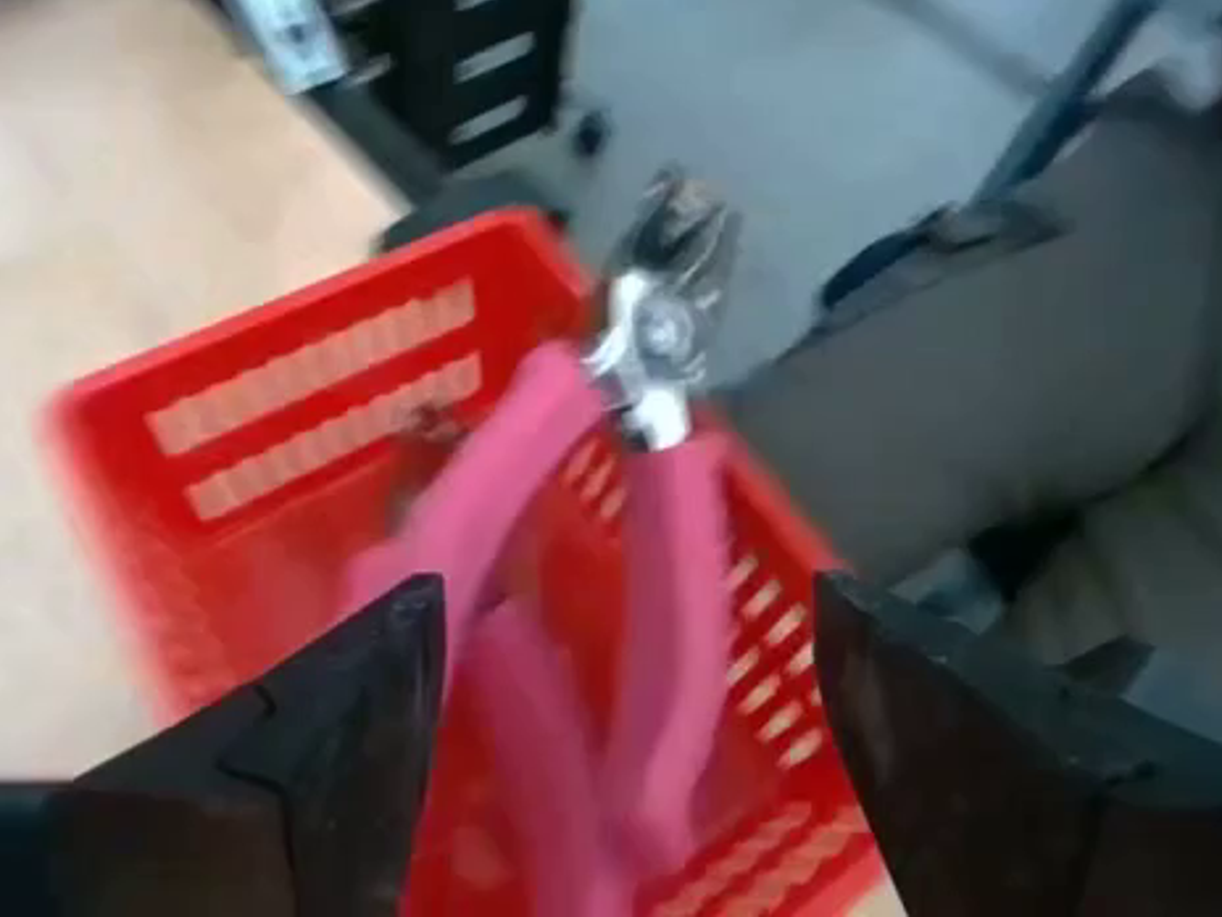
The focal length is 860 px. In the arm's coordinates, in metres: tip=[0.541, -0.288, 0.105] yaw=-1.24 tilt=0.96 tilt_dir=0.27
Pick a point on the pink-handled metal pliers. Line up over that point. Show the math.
Pink-handled metal pliers: pixel (599, 797)
Spot straight below the gripper: (579, 726)
Offset right in the image ≈ 0.003 m
Offset up in the image ≈ -0.013 m
Image right, in the arm's axes = (cos(yaw), sin(yaw)) = (cos(-1.24), sin(-1.24)) = (0.325, -0.946)
Image up, in the arm's axes = (-sin(yaw), cos(yaw)) = (0.946, 0.325)
Move = offset right × image right + offset up × image up = 0.003 × (0.325, -0.946) + (-0.013) × (0.946, 0.325) = (-0.011, -0.007) m
Target = tip + move = (0.541, -0.288) + (-0.011, -0.007) = (0.530, -0.295) m
Distance to move = √((-0.011)² + (-0.007)²) = 0.013 m
Lined up before moving (within 0.02 m)? 0.013 < 0.02, so yes
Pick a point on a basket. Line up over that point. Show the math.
Basket: pixel (230, 446)
Spot straight below the gripper: (579, 726)
Offset right in the image ≈ -0.071 m
Offset up in the image ≈ 0.054 m
Image right, in the arm's axes = (cos(yaw), sin(yaw)) = (cos(-1.24), sin(-1.24)) = (0.325, -0.946)
Image up, in the arm's axes = (-sin(yaw), cos(yaw)) = (0.946, 0.325)
Move = offset right × image right + offset up × image up = -0.071 × (0.325, -0.946) + 0.054 × (0.946, 0.325) = (0.028, 0.085) m
Target = tip + move = (0.541, -0.288) + (0.028, 0.085) = (0.569, -0.203) m
Distance to move = √(0.028² + 0.085²) = 0.089 m
Lined up before moving (within 0.02 m)? 0.089 ≥ 0.02, so no
